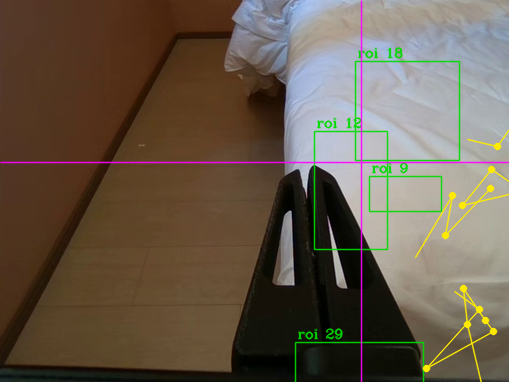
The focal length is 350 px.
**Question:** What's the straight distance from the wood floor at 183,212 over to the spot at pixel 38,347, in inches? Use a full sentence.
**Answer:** Taking depth into account, the wood floor at 183,212 and the spot at pixel 38,347 are 22.0in apart.

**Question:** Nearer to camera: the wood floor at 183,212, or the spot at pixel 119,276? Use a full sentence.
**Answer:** Of the wood floor at 183,212 and the spot at pixel 119,276, the camera is closer to the spot at pixel 119,276.

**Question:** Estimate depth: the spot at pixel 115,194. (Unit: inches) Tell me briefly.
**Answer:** The depth of the spot at pixel 115,194 is 51.7in.

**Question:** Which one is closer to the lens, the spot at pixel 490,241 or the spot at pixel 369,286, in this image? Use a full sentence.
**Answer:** Comparing how far the spot at pixel 490,241 and the spot at pixel 369,286 are from the camera, the nearer is the spot at pixel 369,286.

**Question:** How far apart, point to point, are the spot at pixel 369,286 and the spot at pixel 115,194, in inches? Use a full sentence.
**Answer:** The distance separating the spot at pixel 369,286 and the spot at pixel 115,194 is roughly 52.9in.

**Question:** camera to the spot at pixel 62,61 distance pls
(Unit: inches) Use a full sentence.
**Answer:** The estimated depth of the spot at pixel 62,61 from the camera is 46.1in.

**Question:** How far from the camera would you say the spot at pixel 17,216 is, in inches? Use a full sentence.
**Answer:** Seen from the camera, the spot at pixel 17,216 lies at a depth of 38.0in.

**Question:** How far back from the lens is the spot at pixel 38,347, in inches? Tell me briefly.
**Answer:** The depth at the spot at pixel 38,347 is 36.2in.

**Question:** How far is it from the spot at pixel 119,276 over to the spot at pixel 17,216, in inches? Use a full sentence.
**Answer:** Measured point to point, the spot at pixel 119,276 and the spot at pixel 17,216 are 12.5in apart.

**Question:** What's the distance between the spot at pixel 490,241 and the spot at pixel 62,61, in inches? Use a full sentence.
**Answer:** The actual distance between the spot at pixel 490,241 and the spot at pixel 62,61 is close to 51.4in.

